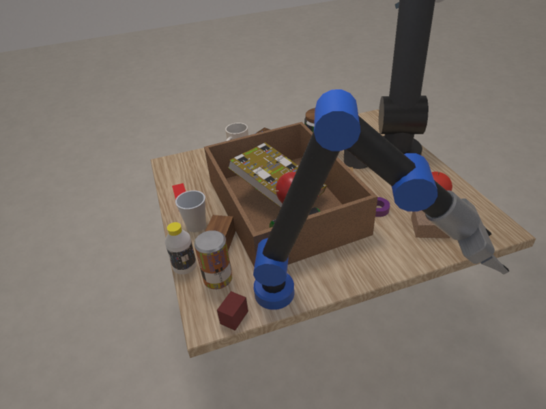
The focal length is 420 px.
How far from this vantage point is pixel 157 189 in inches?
47.91

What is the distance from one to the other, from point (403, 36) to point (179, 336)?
1288 millimetres

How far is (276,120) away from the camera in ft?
9.570

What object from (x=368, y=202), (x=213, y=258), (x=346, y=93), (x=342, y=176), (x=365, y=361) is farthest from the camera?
(x=365, y=361)

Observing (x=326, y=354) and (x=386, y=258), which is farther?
(x=326, y=354)

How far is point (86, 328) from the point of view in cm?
166.2

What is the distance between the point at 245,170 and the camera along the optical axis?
106.5 centimetres

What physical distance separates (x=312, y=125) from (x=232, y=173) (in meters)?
0.271

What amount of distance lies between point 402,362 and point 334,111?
1.189 metres

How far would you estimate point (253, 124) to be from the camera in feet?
9.486

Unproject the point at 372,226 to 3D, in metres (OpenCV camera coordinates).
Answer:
(0.237, 0.053, 0.997)

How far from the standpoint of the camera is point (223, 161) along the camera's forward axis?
119.7 centimetres

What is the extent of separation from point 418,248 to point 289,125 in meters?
0.506

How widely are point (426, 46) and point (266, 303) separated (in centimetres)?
75.7

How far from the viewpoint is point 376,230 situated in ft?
3.375

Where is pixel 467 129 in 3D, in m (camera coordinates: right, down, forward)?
(1.243, -0.477, 2.663)

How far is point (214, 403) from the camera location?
1398mm

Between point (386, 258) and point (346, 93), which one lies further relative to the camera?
point (386, 258)

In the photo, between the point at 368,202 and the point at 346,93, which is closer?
the point at 346,93

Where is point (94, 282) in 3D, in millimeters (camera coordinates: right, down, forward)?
(-791, 346, 1850)

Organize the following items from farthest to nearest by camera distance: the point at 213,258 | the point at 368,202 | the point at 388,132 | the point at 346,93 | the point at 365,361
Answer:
1. the point at 365,361
2. the point at 388,132
3. the point at 368,202
4. the point at 213,258
5. the point at 346,93

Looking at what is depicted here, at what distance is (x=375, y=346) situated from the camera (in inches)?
60.05

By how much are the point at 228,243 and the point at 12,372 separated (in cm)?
112.9
